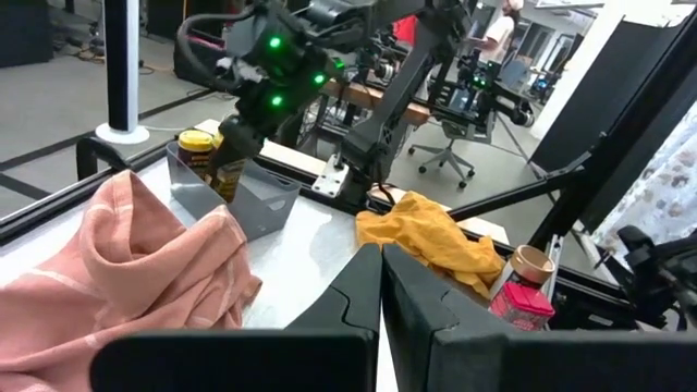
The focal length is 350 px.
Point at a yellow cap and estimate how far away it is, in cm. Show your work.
Position in the image: (194, 139)
Endpoints: (179, 141), (212, 141)
Span in the image = 212 - 179 = 33 px
True span ~ 4.8 cm
Depth = focal length * true span / span in the image = 350 * 4.8 / 33 = 50.9 cm
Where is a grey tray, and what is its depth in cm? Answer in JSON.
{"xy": [259, 207], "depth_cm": 51.9}
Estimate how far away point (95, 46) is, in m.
3.467
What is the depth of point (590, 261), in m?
2.727
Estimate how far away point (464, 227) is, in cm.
74.7
